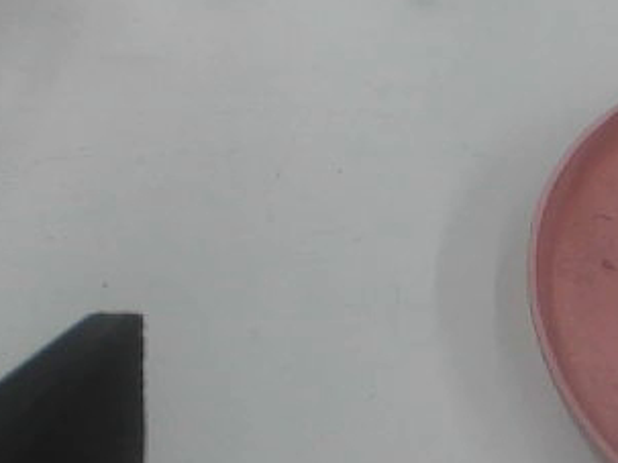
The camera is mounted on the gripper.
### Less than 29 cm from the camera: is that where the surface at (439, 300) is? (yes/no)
No.

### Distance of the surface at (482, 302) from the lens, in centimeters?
39.6 cm.

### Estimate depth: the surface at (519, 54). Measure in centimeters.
46.5 cm.

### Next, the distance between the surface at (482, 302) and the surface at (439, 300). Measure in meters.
0.017 m.

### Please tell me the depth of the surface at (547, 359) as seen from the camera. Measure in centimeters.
34.7 cm.

